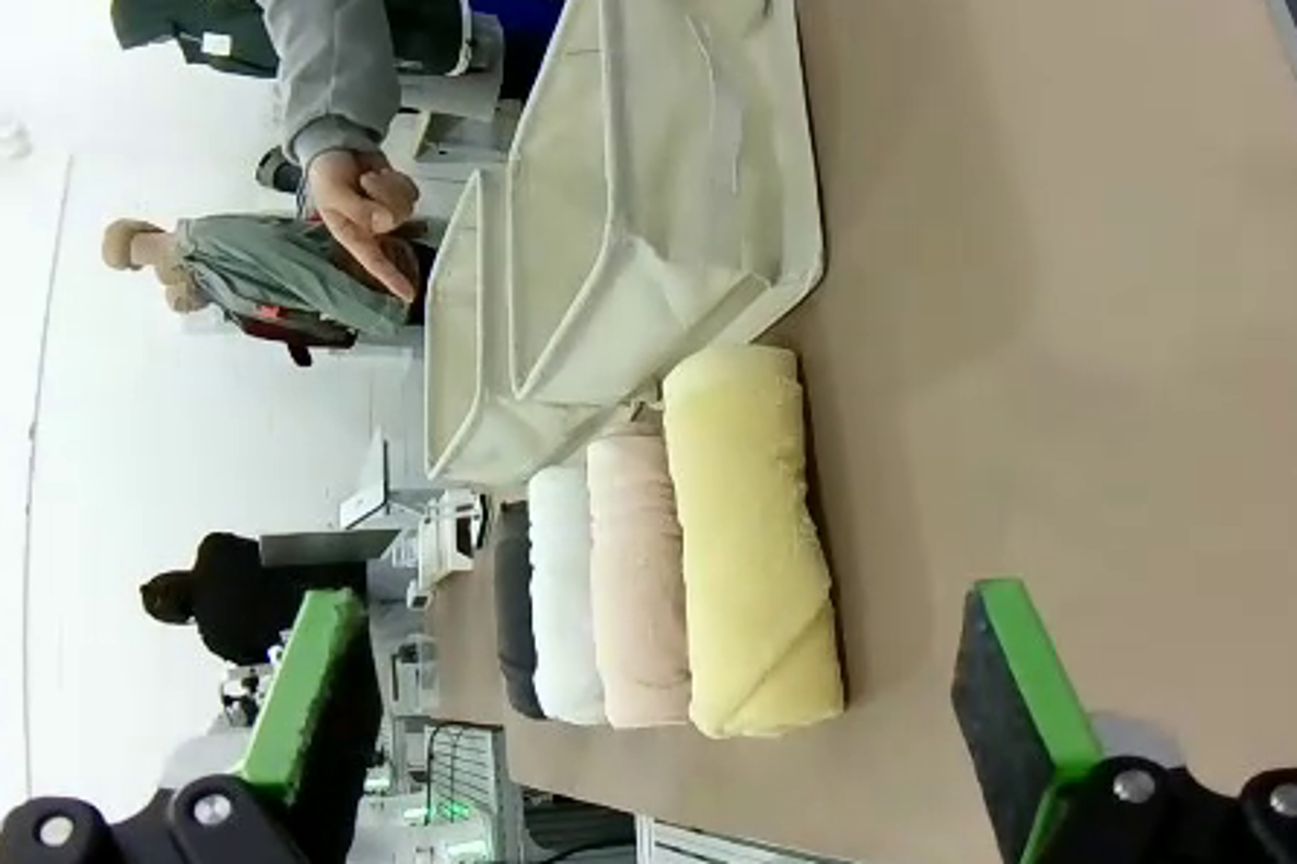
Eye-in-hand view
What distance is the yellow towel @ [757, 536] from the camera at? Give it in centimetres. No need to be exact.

54 centimetres

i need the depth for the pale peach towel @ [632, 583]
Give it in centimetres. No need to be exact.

70 centimetres

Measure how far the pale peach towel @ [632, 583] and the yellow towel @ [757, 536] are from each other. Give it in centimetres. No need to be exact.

18 centimetres

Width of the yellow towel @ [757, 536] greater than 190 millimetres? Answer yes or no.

No

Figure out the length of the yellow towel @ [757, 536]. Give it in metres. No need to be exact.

0.21 metres

